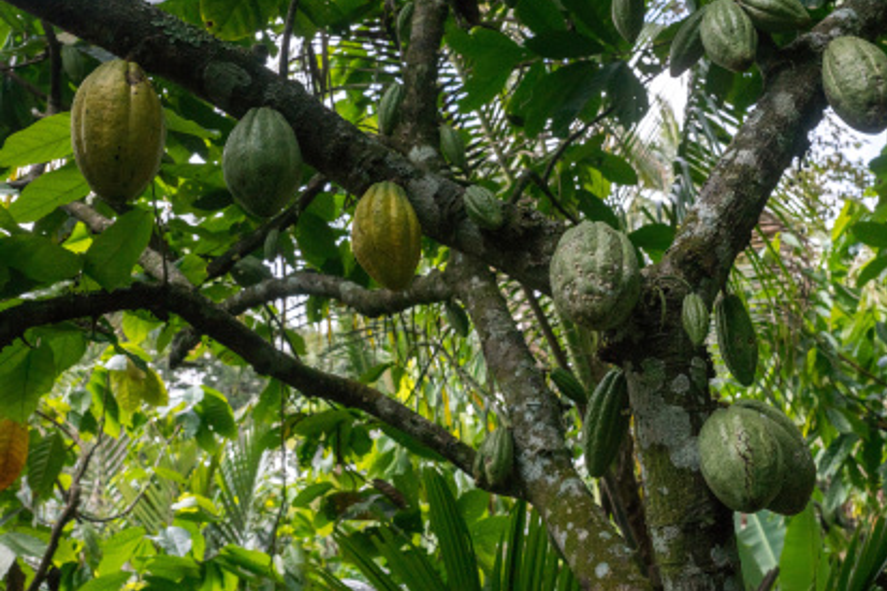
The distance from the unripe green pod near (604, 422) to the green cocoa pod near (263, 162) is 0.5 meters.
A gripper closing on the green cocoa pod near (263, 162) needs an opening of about 0.1 meters.
